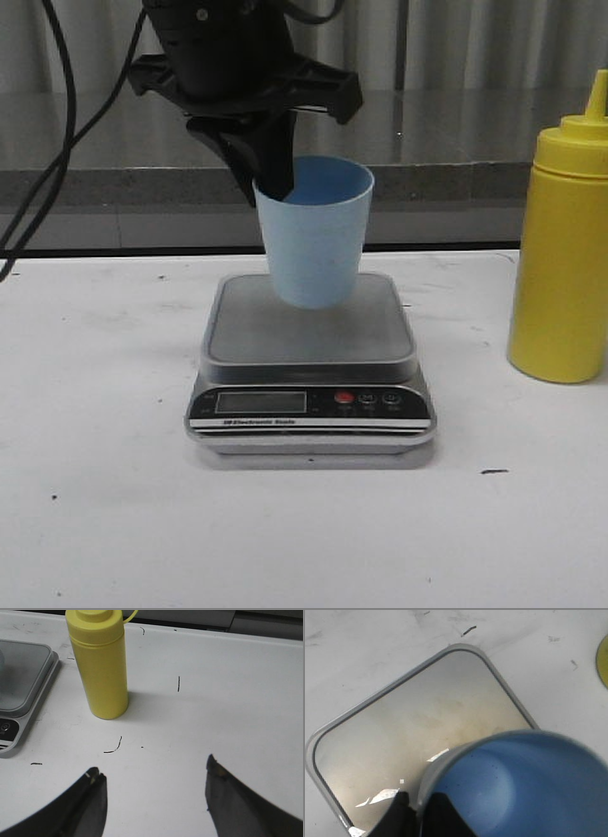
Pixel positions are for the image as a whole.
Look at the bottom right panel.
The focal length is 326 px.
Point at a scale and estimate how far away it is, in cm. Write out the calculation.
Position in the image: (411, 730)
Edges: (323, 795), (503, 680)
Apparent size = √((503 - 323)² + (795 - 680)²) = 214 px
Physical size ≈ 14.1 cm
Distance = focal length × physical size / apparent size = 326 × 14.1 / 214 = 21.5 cm
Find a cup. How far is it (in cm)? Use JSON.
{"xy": [537, 810], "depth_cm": 16.6}
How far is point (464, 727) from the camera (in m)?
0.215
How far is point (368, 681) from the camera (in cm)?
25.5
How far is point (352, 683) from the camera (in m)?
0.255
